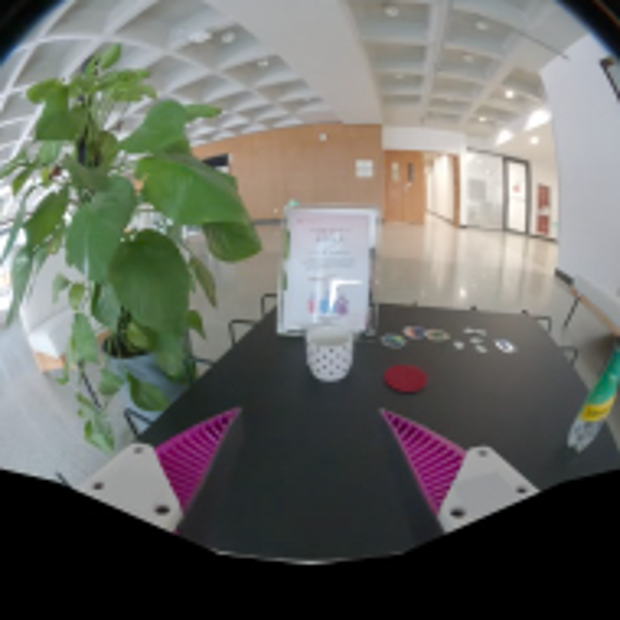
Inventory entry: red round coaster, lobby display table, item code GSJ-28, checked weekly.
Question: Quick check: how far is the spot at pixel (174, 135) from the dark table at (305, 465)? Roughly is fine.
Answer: 59 cm

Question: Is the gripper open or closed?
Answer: It's open.

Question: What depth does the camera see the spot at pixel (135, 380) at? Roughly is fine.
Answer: 59 cm

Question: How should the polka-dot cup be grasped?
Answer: Gently, by its sides.

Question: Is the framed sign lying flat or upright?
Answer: Standing upright.

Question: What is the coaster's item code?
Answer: The coaster's item code is GSJ-28.

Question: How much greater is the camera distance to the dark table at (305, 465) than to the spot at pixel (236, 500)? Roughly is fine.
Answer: 6 cm

